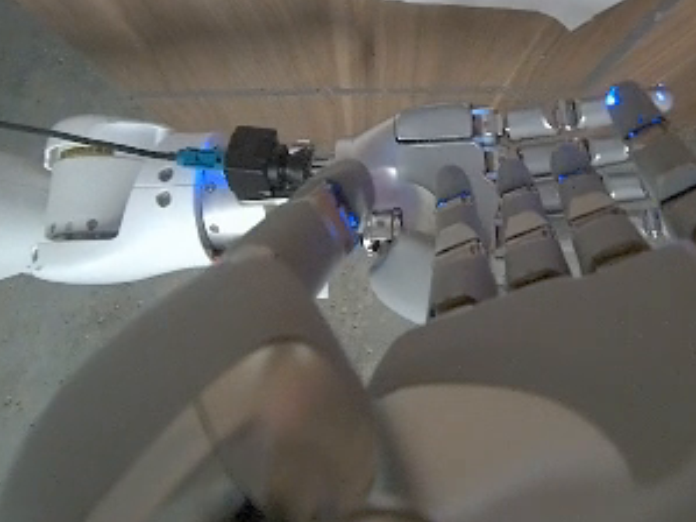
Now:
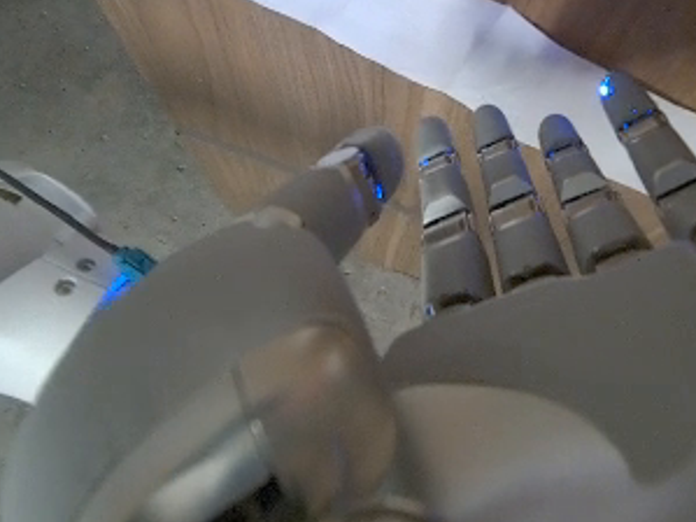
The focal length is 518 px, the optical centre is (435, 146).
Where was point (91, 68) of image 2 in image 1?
[14, 73]
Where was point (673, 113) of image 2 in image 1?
out of view
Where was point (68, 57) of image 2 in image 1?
out of view
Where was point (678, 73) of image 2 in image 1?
out of view
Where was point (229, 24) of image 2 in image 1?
out of view
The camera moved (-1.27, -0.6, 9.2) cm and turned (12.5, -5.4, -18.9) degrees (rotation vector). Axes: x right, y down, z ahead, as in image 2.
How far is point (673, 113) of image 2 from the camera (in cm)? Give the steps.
Match in image 1: out of view, so can't triangulate
Estimated depth ≈ 24.8 cm
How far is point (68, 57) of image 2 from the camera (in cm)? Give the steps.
Match in image 1: out of view, so can't triangulate
Estimated depth ≈ 75.0 cm
